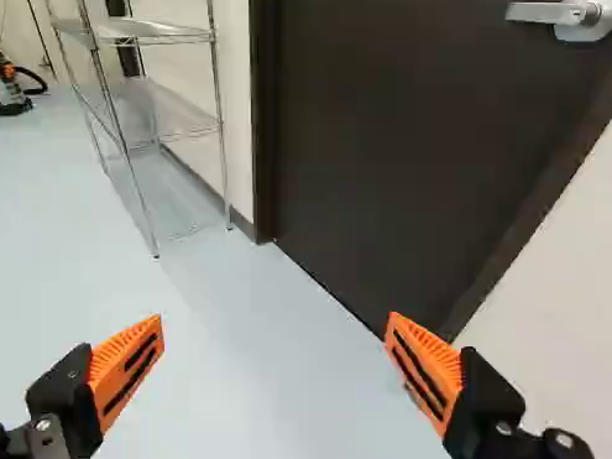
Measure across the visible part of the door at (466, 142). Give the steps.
True size ≈ 86.9 cm
Edge pixels: (277, 142), (595, 142)
Size in the image = 595 − 277 = 318 px
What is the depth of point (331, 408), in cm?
89.3
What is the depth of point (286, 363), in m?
1.003
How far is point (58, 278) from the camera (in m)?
1.295
